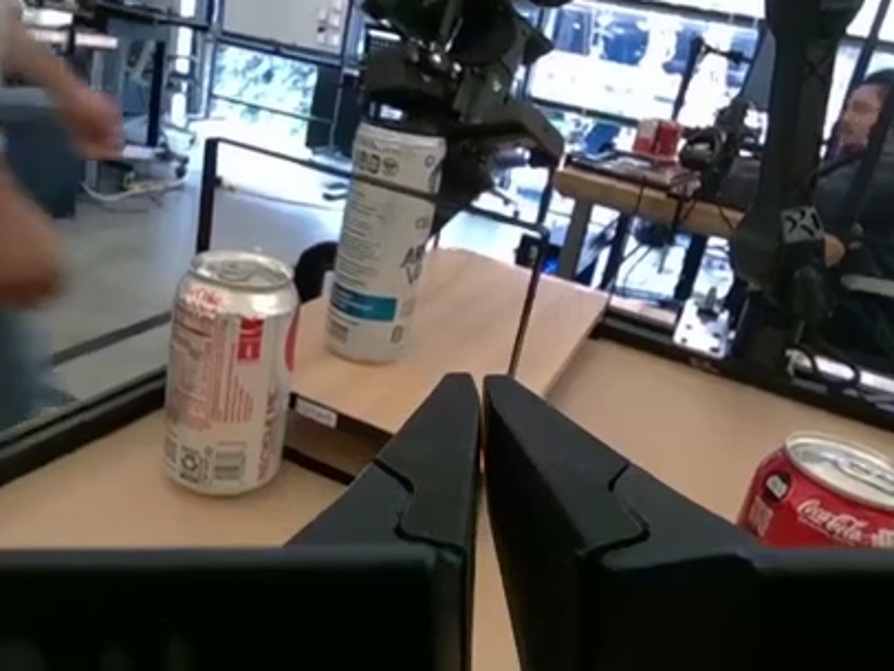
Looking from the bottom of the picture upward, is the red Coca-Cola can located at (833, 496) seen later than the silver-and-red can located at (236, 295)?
No
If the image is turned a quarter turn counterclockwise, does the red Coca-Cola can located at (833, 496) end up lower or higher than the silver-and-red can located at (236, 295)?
Higher
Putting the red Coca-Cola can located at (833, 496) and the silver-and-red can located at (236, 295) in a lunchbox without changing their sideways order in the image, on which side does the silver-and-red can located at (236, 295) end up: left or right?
Left
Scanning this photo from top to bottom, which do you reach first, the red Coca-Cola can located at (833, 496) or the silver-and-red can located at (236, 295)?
The silver-and-red can
